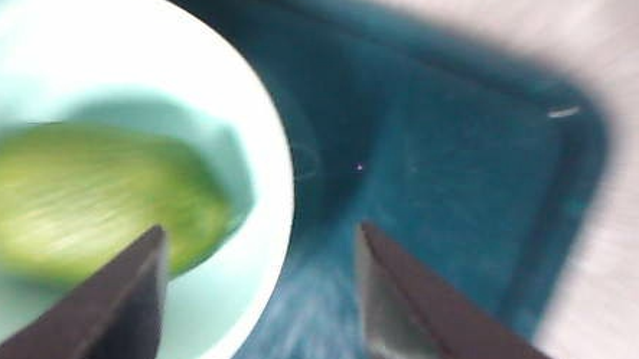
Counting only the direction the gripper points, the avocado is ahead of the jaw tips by fifty-five millimetres.
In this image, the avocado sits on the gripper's left.
